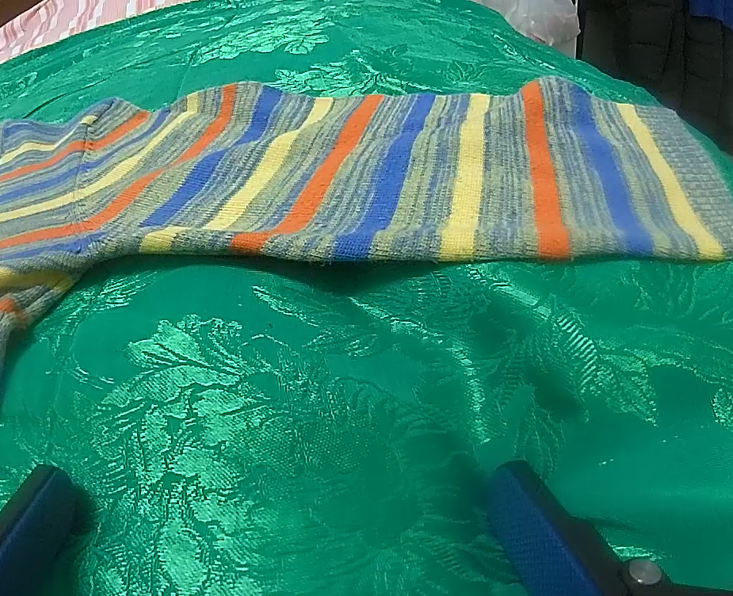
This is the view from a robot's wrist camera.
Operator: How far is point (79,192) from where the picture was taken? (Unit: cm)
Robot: 21.1 centimetres.
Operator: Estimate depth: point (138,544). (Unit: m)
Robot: 0.089 metres.
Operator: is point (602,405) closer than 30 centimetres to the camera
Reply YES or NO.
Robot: YES.
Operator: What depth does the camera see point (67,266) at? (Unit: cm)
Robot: 15.8 centimetres.
